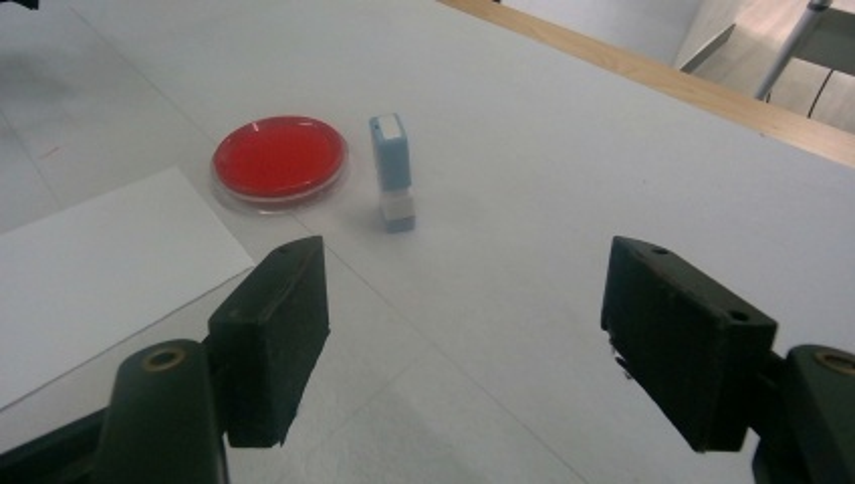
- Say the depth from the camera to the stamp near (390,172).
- Around 20.7 cm.
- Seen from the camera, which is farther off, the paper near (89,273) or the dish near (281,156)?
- The dish is deeper.
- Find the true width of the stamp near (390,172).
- Close to 1.5 cm.
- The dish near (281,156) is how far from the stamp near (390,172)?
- Close to 9.0 cm.
